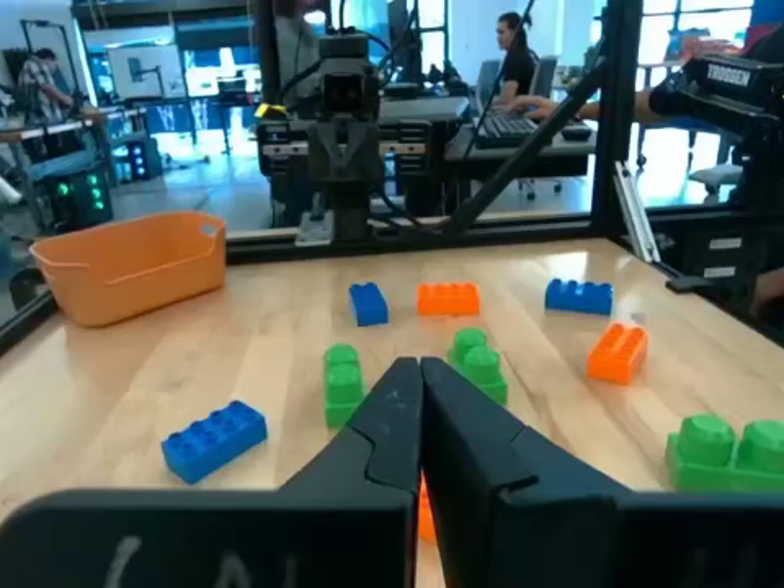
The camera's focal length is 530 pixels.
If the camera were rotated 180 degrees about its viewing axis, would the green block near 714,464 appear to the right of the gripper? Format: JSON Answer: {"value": "no"}
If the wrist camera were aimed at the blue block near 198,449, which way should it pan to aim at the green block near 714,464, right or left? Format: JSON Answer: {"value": "right"}
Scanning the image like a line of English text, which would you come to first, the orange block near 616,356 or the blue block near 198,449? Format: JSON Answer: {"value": "the blue block"}
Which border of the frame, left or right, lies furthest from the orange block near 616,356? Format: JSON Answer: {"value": "left"}
